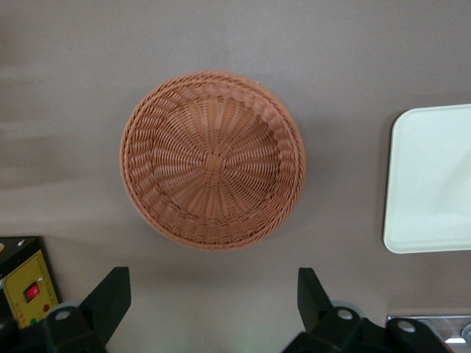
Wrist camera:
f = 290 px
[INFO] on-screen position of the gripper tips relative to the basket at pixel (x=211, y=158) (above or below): below
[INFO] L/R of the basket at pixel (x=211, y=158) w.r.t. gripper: left
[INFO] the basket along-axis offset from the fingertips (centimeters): 33.2
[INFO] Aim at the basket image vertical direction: up
